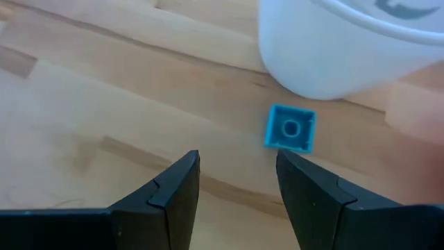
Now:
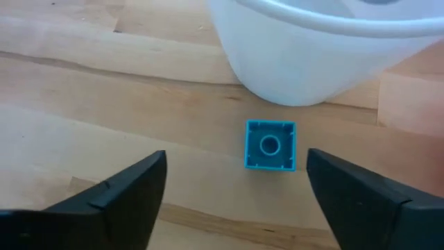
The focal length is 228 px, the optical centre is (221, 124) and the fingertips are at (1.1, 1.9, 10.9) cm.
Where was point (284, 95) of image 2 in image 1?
[306, 88]
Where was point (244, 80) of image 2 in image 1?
[272, 70]
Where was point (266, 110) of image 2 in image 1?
[287, 99]
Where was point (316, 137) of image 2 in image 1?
[329, 128]
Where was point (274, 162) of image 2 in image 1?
[292, 143]
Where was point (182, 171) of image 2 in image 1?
[205, 142]
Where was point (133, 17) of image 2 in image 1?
out of view
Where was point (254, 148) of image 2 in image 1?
[276, 129]
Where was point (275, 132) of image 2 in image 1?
[296, 118]
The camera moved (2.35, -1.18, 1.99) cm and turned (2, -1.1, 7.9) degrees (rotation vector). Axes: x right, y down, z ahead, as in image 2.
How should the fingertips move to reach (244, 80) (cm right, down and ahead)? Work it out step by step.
Match in image 1: (272, 70)
Lens distortion: small
Without the rotation = (272, 70) rotated by (-2, 1.1, -7.9) degrees = (269, 71)
Shift in x = 269 - 244 = 25 px
Pixels from centre = 269 - 221 = 48 px
Depth = (focal length * move right - pixels from centre * move ahead) / shift = (228 * 2.35 - 48 * 1.99) / 25 = (535.8 - 95.52) / 25 = 440.28 / 25 = 17.6 cm
Right of the camera = (x - centre x) * depth / focal length = (244 - 221) * 17.6 / 228 = 1.8 cm
Down from the camera = (y - centre y) * depth / focal length = (80 - 124) * 17.6 / 228 = -3.4 cm
Offset = (right, down, depth) - fingertips = (1.8, -3.4, 17.6) - (1.1, 1.9, 10.9) = (0.7, -5.3, 6.7) cm
Would the fingertips close on that exact spot? no
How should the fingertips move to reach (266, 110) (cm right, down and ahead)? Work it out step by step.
Match in image 1: (287, 99)
Lens distortion: small
Without the rotation = (287, 99) rotated by (-2, 1.1, -7.9) degrees = (288, 98)
Shift in x = 288 - 266 = 22 px
Pixels from centre = 288 - 221 = 67 px
Depth = (focal length * move right - pixels from centre * move ahead) / shift = (228 * 2.35 - 67 * 1.99) / 22 = (535.8 - 133.33) / 22 = 402.47 / 22 = 18.3 cm
Right of the camera = (x - centre x) * depth / focal length = (266 - 221) * 18.3 / 228 = 3.6 cm
Down from the camera = (y - centre y) * depth / focal length = (110 - 124) * 18.3 / 228 = -1.1 cm
Offset = (right, down, depth) - fingertips = (3.6, -1.1, 18.3) - (1.1, 1.9, 10.9) = (2.5, -3.0, 7.4) cm
Would the fingertips close on that exact spot? no
